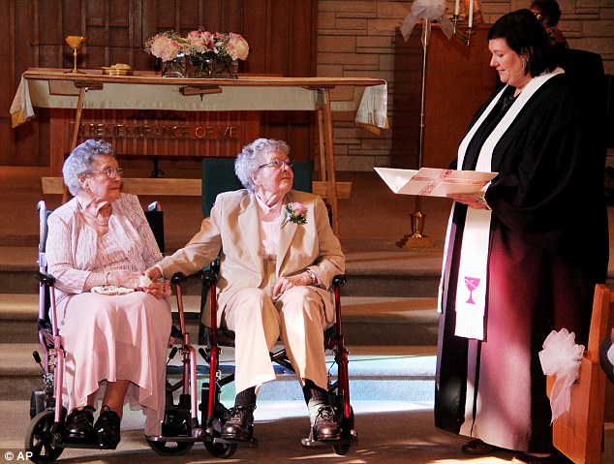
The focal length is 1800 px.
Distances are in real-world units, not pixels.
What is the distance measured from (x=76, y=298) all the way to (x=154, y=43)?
3.77m

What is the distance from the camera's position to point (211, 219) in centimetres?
721

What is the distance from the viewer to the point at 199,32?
10.4m

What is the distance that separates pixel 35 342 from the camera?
8.32 metres

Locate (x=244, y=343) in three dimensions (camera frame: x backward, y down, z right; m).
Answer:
(-6.42, 0.40, -0.22)

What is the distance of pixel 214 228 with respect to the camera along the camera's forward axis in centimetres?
719

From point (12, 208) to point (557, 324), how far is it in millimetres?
6790

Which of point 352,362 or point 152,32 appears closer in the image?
point 352,362

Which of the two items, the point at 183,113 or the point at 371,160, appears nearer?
the point at 183,113

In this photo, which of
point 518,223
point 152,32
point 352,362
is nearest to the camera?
point 518,223

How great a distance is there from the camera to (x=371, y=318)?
27.7ft

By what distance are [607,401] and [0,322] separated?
3015mm

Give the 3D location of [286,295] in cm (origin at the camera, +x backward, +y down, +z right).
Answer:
(-671, 24, -8)

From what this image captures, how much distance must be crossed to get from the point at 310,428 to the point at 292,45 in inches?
438

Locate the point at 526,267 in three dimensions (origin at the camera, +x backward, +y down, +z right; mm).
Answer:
(-6208, 124, 757)

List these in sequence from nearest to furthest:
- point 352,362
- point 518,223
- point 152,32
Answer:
point 518,223, point 352,362, point 152,32

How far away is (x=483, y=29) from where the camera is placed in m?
16.1

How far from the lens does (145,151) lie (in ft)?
38.0

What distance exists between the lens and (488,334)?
6.38 meters

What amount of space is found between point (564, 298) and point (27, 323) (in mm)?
2972

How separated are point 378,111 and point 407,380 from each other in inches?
96.9

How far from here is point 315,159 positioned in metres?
18.3

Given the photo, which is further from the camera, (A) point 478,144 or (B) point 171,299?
(B) point 171,299
